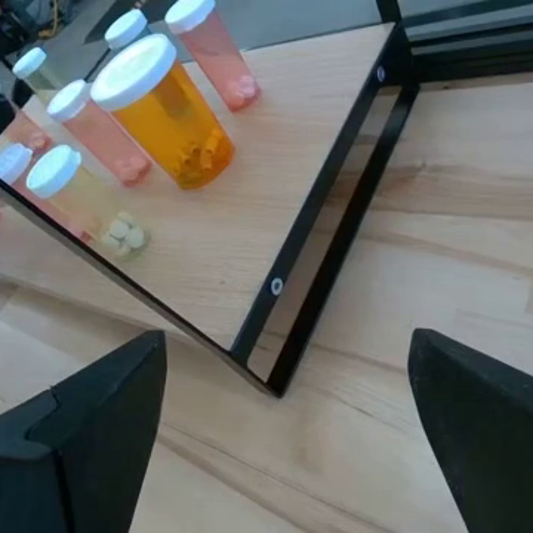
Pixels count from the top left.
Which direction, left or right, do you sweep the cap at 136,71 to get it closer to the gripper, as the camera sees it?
right

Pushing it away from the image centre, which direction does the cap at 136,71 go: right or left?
left

